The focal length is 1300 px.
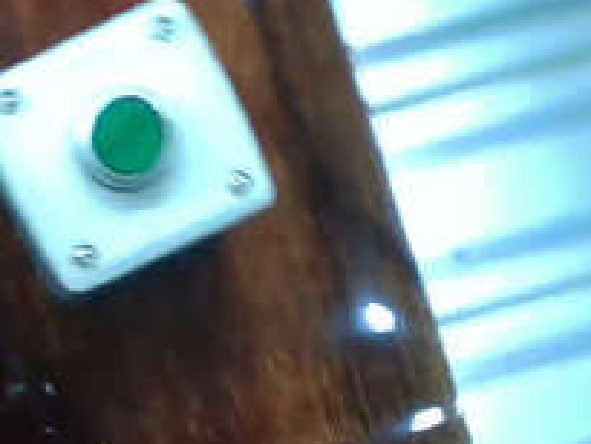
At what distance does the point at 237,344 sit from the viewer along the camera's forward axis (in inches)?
18.59

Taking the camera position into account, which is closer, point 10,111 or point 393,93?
point 10,111

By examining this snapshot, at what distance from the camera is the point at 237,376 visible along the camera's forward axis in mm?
471

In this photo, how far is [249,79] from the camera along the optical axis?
1.589 ft

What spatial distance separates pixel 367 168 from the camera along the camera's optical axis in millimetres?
491

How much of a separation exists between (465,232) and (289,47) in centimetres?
9.3

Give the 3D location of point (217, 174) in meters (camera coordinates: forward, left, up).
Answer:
(0.400, 0.023, 0.015)

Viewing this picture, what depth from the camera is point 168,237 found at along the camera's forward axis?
0.395m

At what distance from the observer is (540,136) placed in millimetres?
509

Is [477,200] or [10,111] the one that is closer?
[10,111]

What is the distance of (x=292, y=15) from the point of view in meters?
0.491

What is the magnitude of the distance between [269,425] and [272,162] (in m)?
0.095

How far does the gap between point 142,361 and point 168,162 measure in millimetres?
100

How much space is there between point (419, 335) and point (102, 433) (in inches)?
4.77

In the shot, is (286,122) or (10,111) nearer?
(10,111)

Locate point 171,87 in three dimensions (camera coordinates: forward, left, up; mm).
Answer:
(398, 37, 41)

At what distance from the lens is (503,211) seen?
502mm

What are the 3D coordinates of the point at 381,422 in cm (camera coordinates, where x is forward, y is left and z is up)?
(48.2, -3.1, -7.3)

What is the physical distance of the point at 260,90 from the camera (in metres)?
0.485

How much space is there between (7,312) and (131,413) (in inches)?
2.26

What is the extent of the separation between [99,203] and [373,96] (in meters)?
0.141
